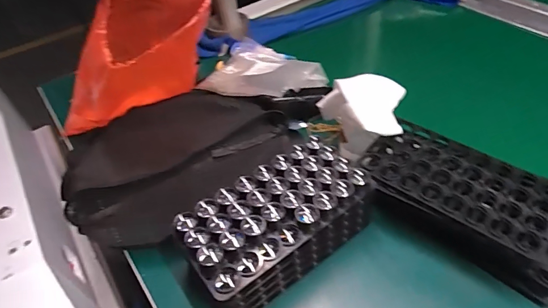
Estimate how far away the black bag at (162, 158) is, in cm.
53.1
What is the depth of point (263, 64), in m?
0.617
